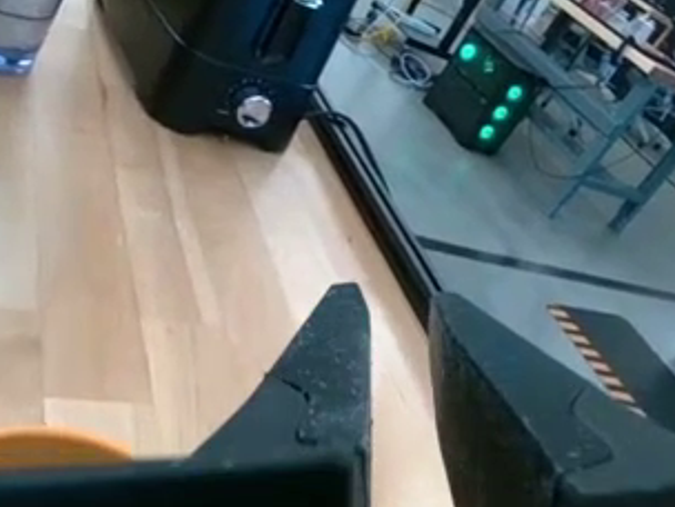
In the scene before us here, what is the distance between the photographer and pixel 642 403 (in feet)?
7.861

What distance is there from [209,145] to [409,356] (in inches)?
8.27

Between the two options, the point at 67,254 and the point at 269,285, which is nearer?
the point at 67,254

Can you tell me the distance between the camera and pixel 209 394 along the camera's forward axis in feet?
1.104

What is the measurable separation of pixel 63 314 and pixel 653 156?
3.620 meters

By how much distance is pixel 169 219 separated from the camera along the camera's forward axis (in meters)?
0.427

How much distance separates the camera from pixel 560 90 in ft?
10.621

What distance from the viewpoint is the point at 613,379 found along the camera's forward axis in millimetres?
2435

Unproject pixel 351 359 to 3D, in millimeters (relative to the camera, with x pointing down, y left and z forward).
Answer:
(12, -2, 83)

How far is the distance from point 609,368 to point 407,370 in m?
2.248

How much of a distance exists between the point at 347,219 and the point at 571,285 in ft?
8.098

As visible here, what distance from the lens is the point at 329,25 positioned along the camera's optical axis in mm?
506

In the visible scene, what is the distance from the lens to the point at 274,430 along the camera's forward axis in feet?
0.218

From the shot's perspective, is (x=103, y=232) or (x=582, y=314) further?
(x=582, y=314)

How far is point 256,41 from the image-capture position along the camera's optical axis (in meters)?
0.491

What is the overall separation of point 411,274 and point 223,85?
0.187 metres

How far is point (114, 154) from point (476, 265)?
85.71 inches

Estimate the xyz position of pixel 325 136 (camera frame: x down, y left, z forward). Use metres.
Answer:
(-0.102, 0.011, 0.630)

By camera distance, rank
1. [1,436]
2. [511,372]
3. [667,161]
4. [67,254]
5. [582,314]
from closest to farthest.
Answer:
1. [511,372]
2. [1,436]
3. [67,254]
4. [582,314]
5. [667,161]

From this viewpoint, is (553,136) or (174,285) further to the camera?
(553,136)

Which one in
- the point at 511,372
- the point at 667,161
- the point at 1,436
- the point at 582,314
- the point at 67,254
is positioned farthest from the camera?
the point at 667,161

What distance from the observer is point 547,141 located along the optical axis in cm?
360.8

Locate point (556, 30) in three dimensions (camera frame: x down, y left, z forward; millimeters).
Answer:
(-1102, -1077, 3518)
